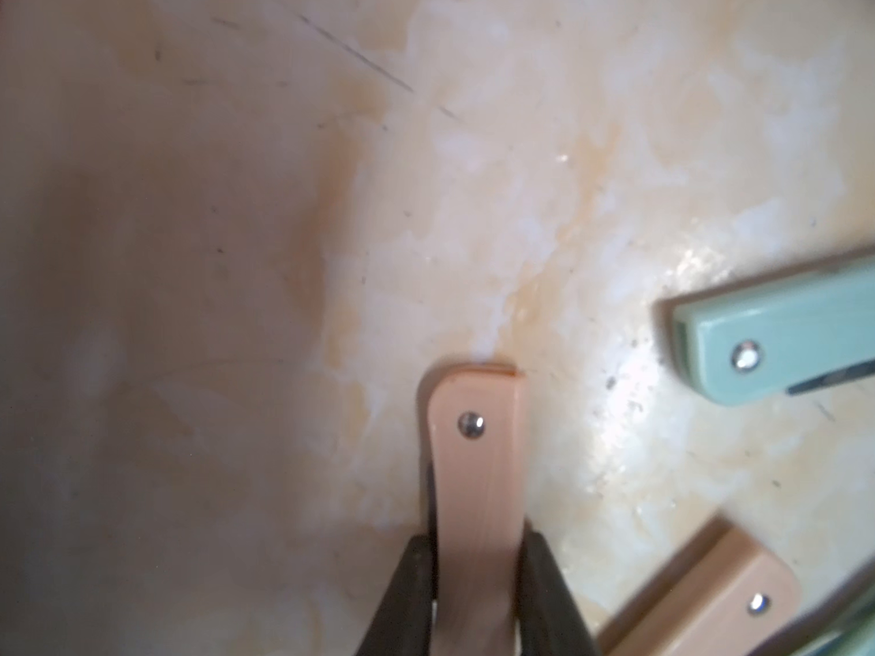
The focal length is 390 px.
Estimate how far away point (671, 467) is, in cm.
9.2
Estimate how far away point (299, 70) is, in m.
0.080
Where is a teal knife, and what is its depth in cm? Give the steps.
Position in the image: (819, 328)
Endpoints: (842, 264), (870, 374)
Span in pixels = √((870 − 842)² + (374 − 264)²) = 114 px
Actual span ≈ 2.5 cm
Distance from the camera = focal length × actual span / span in pixels = 390 × 2.5 / 114 = 8.6 cm
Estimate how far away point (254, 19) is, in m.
0.079
